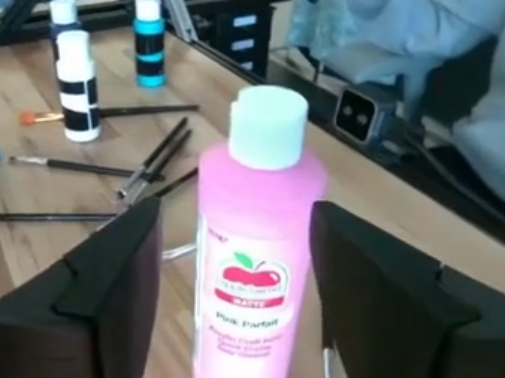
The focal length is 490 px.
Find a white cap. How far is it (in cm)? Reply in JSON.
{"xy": [271, 109], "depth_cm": 17.2}
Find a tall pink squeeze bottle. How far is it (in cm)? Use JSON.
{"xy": [260, 177], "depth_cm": 17.4}
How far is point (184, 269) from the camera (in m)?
0.326
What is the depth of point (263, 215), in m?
0.171
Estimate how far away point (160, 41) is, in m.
0.548
